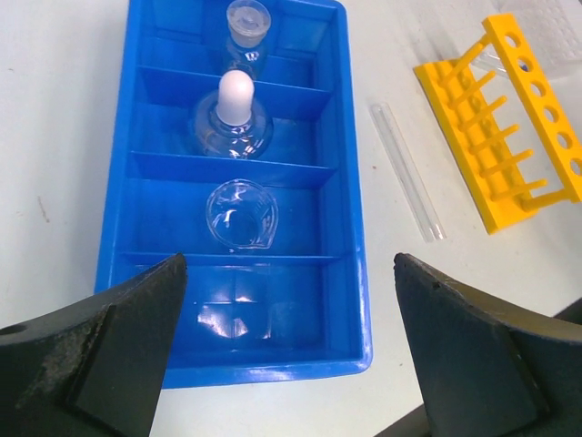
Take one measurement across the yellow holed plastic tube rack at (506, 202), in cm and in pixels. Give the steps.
Physical span ≈ 20.5 cm
Edges: (470, 48), (542, 206)
Span in the image = √((542 - 470)² + (206 - 48)²) = 174 px
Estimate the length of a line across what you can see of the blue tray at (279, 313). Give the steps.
Physical span ≈ 19.5 cm
Edges: (108, 196), (357, 180)
Span in the image = √((357 - 108)² + (196 - 180)²) = 250 px
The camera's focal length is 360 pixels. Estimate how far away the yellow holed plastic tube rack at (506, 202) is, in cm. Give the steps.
Distance = focal length × physical span / span in the image = 360 × 20.5 / 174 = 42.4 cm
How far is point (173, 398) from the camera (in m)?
0.303
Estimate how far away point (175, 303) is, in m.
0.137
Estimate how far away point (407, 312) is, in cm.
13.3
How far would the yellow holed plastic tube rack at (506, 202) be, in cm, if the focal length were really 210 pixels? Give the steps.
Distance = focal length × physical span / span in the image = 210 × 20.5 / 174 = 24.7 cm
